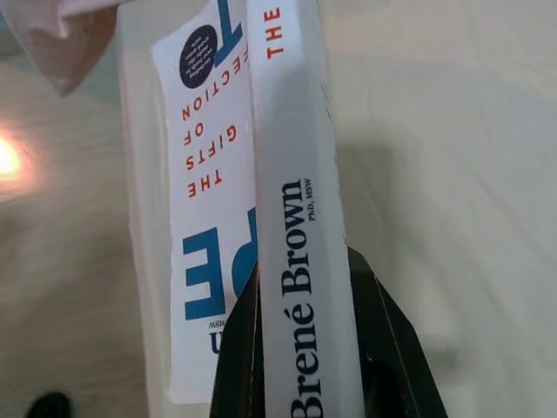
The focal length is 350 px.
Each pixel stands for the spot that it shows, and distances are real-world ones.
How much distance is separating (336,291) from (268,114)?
1.50 inches

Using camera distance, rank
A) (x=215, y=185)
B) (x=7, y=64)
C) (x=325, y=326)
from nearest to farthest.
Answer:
(x=325, y=326), (x=215, y=185), (x=7, y=64)

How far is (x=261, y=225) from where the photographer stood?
0.069m

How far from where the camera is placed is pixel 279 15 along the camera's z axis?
0.078 m

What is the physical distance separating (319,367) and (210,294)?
82mm

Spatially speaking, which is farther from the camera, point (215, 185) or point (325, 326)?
point (215, 185)

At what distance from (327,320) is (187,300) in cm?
9.3

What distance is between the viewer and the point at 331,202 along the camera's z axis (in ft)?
0.222

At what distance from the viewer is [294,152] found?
0.070 m

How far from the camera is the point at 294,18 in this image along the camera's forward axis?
0.078m

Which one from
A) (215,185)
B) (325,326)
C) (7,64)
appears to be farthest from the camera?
(7,64)

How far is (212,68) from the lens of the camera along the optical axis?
0.151 m

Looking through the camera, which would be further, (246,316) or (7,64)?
(7,64)

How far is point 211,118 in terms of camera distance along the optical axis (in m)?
0.149

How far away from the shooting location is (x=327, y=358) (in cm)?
6.1

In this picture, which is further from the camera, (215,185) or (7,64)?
(7,64)

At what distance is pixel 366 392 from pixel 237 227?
78mm

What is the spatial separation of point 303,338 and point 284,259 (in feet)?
0.047

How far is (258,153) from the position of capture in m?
0.073

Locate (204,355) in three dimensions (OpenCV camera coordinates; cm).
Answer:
(-2.8, 5.7, 13.2)

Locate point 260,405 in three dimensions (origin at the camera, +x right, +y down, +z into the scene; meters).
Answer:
(-0.003, 0.037, 0.065)

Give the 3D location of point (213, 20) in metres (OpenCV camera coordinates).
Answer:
(-0.029, -0.082, 0.155)

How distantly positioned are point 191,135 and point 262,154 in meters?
0.094
